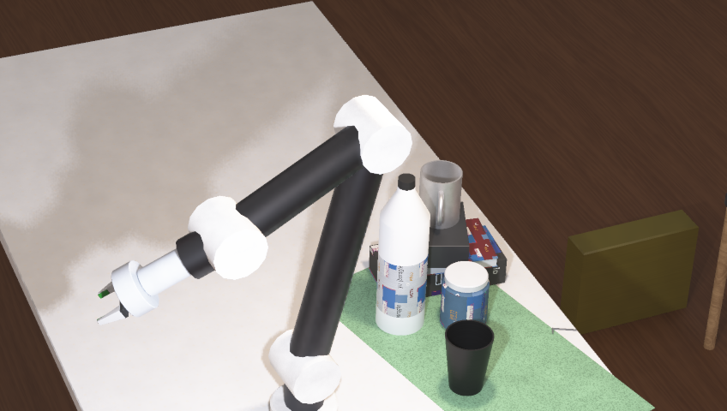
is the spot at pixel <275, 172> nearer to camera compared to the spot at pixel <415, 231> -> nope
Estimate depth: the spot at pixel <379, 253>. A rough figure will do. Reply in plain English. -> Depth: 11 ft.
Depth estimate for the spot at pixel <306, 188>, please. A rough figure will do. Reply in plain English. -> Somewhere near 10 ft.
